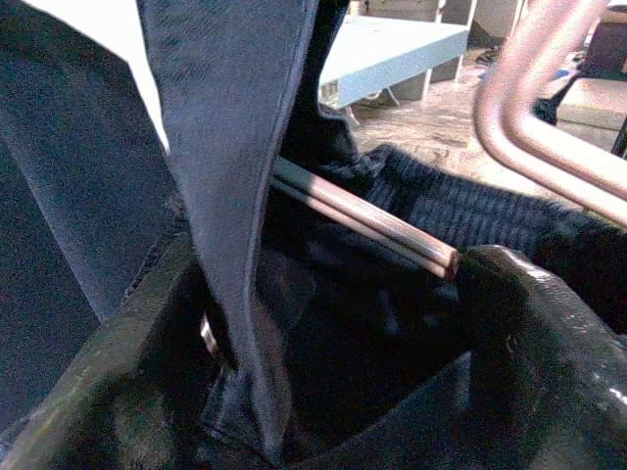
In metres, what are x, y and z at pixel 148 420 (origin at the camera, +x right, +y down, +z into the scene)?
(-0.026, 0.028, 0.061)

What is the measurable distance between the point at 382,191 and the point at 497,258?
0.052 m

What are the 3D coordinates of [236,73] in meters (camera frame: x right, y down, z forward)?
(-0.014, -0.027, 0.067)

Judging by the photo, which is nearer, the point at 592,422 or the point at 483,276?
the point at 592,422

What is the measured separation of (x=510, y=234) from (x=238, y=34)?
0.089 metres

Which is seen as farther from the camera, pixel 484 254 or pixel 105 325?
pixel 484 254

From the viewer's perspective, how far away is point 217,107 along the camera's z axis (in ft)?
0.222

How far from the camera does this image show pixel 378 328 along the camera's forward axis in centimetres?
11.3

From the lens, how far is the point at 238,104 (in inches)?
2.63

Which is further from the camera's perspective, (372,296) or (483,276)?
(372,296)

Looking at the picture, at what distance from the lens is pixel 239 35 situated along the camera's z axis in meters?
0.065

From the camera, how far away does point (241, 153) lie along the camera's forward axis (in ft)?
0.217

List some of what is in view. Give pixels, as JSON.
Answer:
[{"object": "pink hanger bar", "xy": [363, 220]}]

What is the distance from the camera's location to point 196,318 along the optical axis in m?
0.071

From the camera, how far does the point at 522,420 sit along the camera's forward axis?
6.7 centimetres

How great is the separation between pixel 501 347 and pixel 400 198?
2.47 inches

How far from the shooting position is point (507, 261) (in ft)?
0.265
